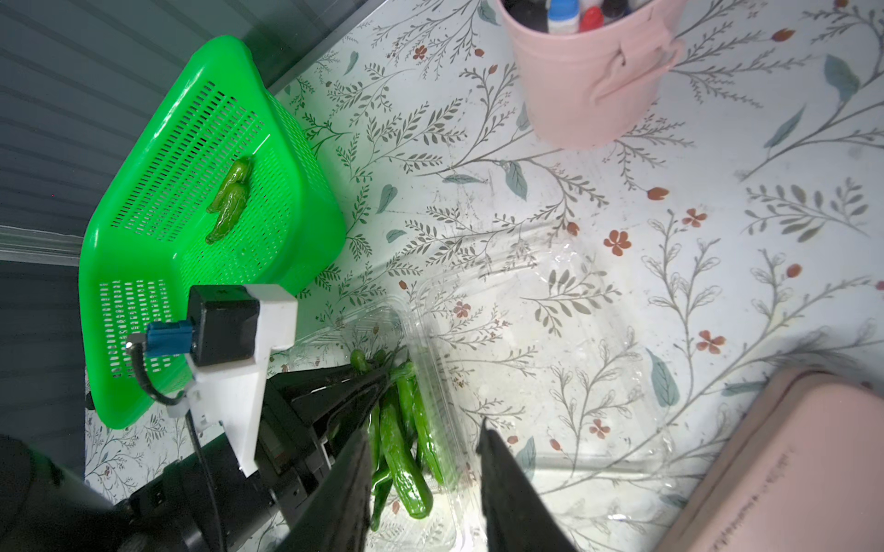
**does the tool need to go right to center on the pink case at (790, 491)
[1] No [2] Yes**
2

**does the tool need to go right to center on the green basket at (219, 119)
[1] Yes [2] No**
2

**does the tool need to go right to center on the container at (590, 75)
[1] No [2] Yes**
2

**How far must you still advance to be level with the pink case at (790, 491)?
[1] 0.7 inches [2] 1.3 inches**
2

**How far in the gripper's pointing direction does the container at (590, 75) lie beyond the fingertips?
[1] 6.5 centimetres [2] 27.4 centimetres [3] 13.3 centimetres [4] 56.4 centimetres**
3

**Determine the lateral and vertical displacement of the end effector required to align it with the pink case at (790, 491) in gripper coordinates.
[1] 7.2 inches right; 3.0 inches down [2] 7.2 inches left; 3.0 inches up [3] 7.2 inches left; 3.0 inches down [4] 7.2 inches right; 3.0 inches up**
1

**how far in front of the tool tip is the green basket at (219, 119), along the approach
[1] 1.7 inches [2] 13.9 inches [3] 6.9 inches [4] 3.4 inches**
2

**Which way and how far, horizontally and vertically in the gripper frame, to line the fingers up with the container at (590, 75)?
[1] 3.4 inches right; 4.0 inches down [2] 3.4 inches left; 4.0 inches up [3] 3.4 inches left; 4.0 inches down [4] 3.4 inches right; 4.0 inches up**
4

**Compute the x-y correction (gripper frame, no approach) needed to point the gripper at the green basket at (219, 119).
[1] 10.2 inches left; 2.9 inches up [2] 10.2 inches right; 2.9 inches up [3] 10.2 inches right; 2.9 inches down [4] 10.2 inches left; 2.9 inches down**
1

